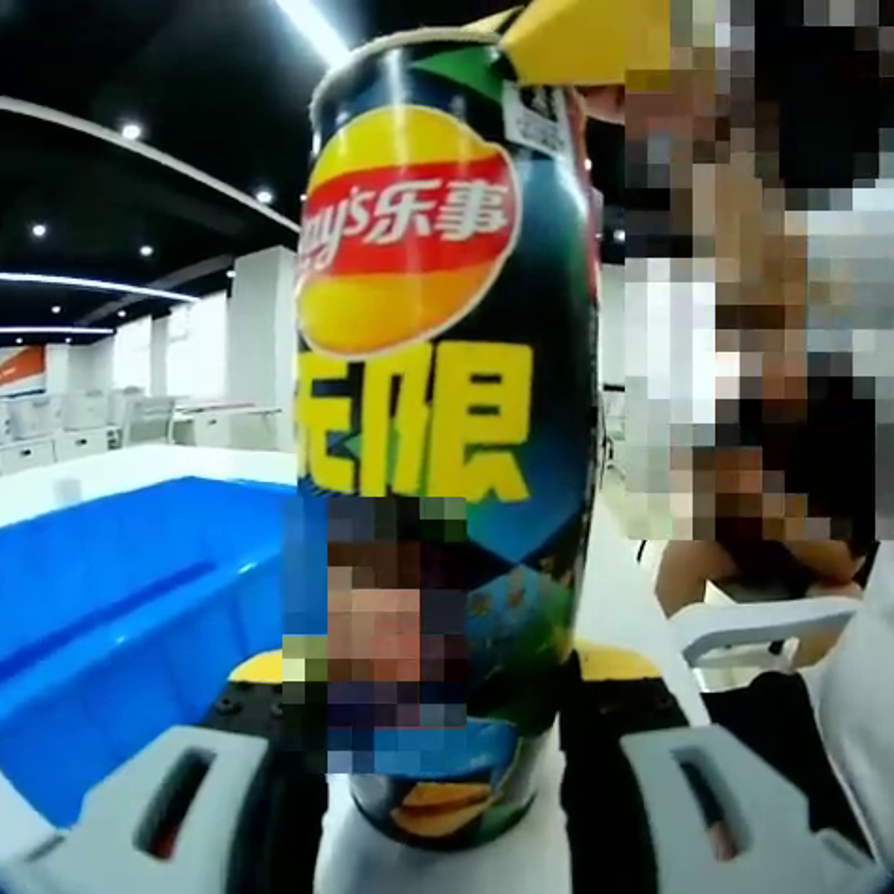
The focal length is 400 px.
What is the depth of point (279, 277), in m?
3.870
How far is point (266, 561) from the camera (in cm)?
12.2
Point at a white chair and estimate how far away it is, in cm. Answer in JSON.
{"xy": [753, 631], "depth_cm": 28.5}
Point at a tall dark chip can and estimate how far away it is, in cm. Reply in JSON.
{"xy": [443, 433], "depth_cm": 5.9}
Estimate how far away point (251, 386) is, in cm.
405.2
